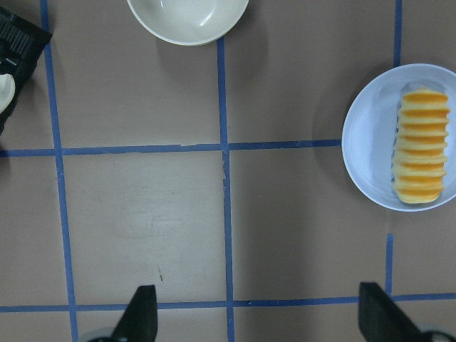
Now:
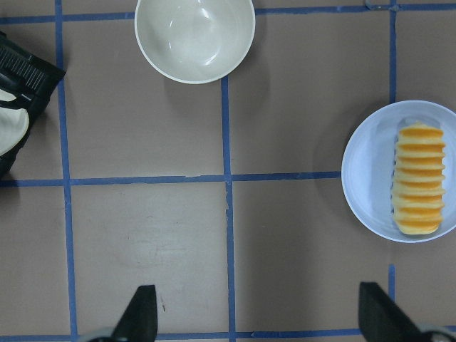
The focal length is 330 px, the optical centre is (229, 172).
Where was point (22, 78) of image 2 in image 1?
[6, 42]
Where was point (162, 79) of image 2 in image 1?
[154, 41]
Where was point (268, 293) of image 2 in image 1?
[266, 262]
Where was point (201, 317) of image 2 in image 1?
[199, 286]
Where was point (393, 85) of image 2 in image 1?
[398, 48]
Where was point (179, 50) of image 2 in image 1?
[172, 10]
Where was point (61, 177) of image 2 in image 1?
[52, 147]
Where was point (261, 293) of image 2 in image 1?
[258, 262]
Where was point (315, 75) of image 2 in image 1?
[317, 37]
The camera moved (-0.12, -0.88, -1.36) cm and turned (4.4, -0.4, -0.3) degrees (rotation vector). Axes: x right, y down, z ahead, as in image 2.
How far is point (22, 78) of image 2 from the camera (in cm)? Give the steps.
Same point in image 1: (6, 42)
Lens distortion: small
Without the rotation = (6, 42) rotated by (-4.4, 0.4, 0.3) degrees = (16, 70)
Parallax in y = 70 - 78 = -8 px, too small to triangulate
Depth by eye: about 45.9 cm
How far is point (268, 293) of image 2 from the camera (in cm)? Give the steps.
Same point in image 1: (266, 262)
Lens distortion: small
Without the rotation = (266, 262) rotated by (-4.4, 0.4, 0.3) degrees = (269, 290)
Parallax in y = 290 - 293 = -3 px, too small to triangulate
Depth by eye: about 49.6 cm
